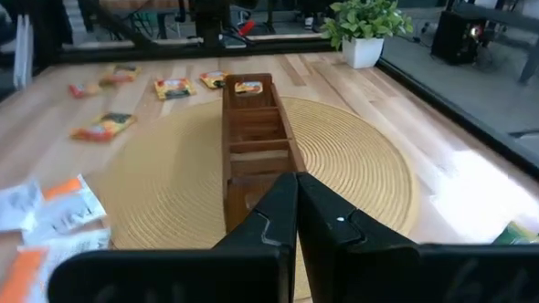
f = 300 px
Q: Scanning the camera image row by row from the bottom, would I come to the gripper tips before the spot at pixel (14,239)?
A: No.
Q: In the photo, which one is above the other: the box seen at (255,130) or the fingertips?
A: The box seen at (255,130).
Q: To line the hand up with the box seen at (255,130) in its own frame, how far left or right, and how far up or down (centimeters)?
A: Left by 3.5 cm / down by 7.2 cm.
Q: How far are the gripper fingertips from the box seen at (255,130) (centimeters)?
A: About 28.5 cm.
